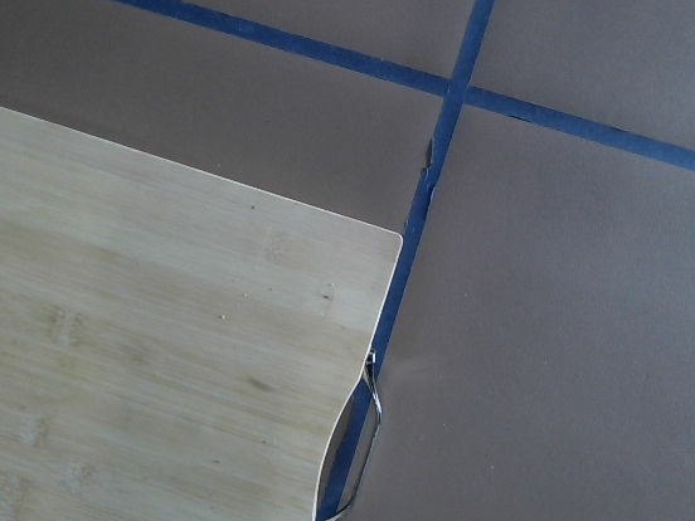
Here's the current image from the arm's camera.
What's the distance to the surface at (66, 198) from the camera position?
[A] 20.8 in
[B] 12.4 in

B

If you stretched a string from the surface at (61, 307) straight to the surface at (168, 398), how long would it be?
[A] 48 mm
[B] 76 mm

B

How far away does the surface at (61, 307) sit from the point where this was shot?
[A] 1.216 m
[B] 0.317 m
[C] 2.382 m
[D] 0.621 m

B

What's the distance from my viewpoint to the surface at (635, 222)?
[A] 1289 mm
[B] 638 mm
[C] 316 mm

C

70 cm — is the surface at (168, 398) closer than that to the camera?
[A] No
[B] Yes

B

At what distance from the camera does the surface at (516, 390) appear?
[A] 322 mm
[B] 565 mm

A

